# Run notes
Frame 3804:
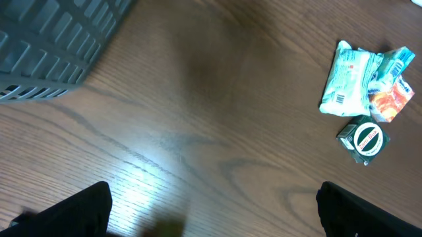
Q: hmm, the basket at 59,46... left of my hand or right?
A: left
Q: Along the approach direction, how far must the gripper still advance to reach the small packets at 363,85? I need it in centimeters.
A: 25.6cm
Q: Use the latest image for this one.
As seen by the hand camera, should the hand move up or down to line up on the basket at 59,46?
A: up
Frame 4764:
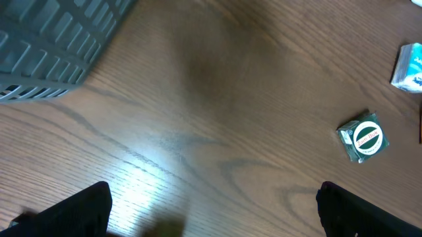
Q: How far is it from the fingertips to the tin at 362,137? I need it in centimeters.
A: 35.7cm
